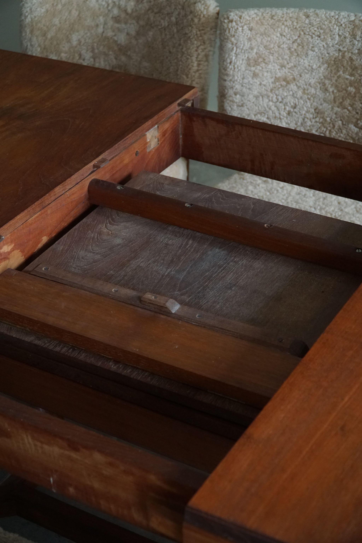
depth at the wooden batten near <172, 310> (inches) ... 57.5
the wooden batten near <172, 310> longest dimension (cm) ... 44.0
